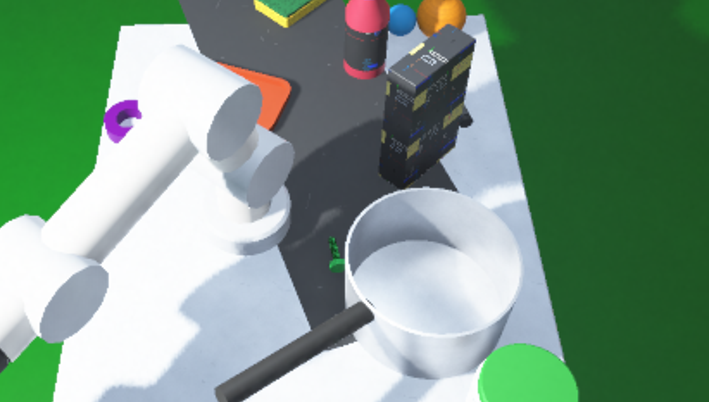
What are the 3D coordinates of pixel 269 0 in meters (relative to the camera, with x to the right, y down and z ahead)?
(-0.118, -0.282, 1.167)

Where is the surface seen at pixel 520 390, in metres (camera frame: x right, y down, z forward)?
(0.136, 0.158, 0.755)

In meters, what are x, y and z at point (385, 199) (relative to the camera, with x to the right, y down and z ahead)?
(0.031, -0.003, 0.887)

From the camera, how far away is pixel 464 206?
0.901 meters

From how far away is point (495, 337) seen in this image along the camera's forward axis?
856 mm

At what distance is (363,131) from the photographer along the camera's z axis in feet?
3.487

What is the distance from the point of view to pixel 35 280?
26.64 inches

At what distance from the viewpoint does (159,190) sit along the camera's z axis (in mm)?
733

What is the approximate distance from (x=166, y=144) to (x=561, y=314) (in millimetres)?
1282

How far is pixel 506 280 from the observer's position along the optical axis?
899 mm

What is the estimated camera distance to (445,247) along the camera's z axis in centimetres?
96.3

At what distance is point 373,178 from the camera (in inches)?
40.17

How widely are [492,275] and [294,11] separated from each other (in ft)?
1.530

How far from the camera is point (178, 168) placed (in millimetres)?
738
